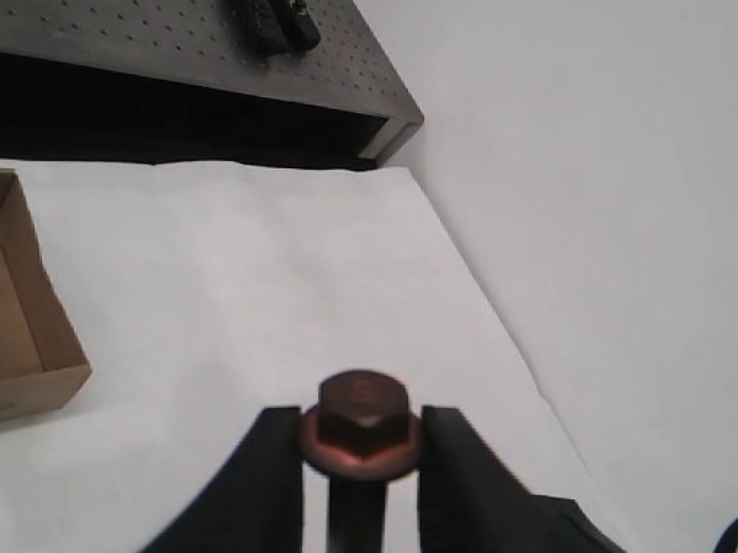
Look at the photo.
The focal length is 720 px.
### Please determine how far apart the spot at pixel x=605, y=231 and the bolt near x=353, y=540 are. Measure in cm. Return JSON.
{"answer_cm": 67.0}

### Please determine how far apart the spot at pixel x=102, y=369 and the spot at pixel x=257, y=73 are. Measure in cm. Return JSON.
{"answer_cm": 33.6}

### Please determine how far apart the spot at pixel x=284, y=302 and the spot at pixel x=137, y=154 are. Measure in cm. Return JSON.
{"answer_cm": 17.6}

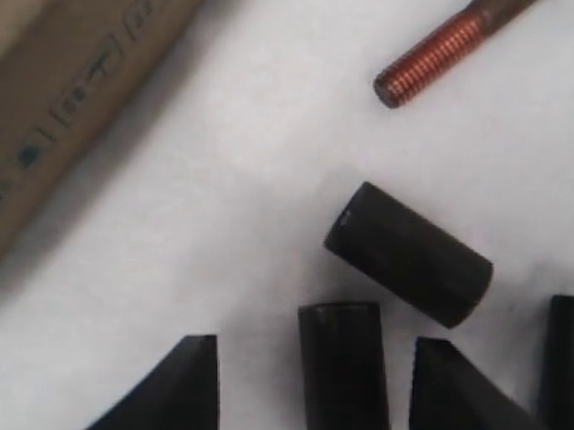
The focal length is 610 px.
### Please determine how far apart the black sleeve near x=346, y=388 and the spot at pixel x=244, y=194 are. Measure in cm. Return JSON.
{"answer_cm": 4.7}

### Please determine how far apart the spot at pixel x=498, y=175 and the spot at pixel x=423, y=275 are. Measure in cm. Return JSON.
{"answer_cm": 3.5}

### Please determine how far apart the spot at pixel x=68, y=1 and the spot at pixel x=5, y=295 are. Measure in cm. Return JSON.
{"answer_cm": 6.9}

